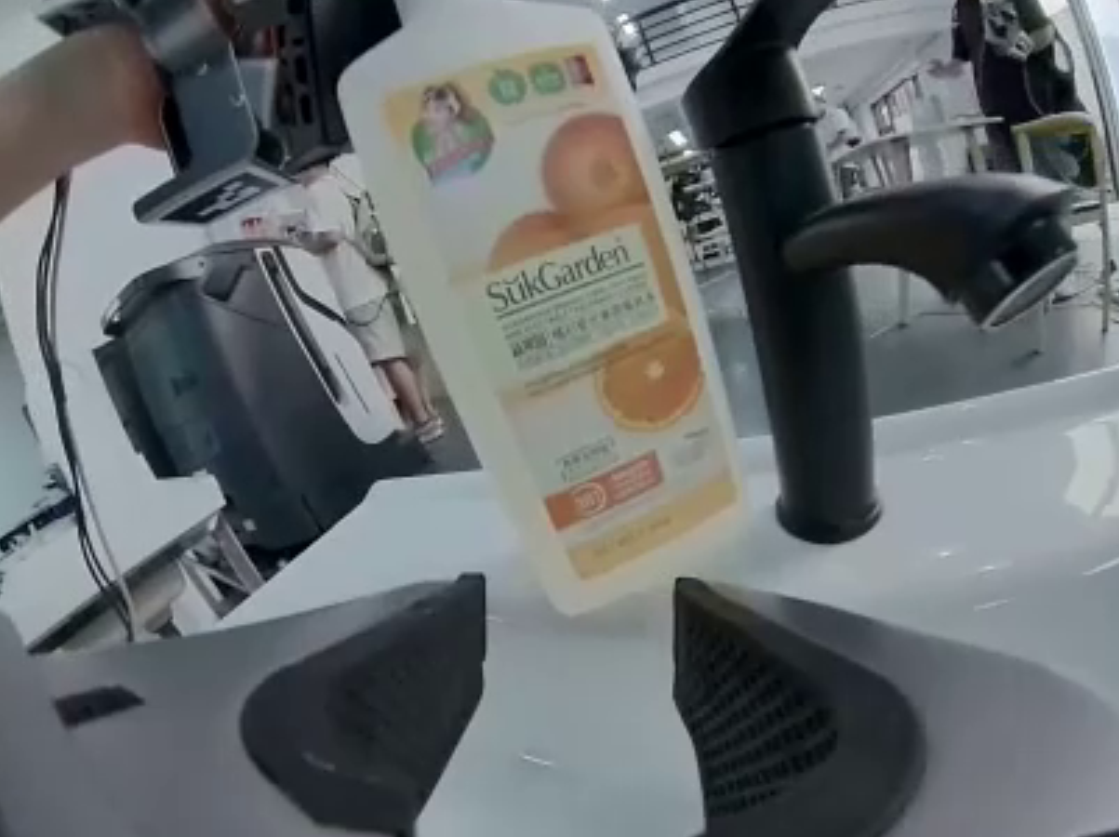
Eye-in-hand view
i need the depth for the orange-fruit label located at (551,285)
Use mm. 135 millimetres
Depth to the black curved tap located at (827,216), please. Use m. 0.101 metres
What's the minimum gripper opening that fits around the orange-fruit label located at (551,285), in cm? 7.4 centimetres
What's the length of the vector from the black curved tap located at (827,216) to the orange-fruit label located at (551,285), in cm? 8.5 centimetres
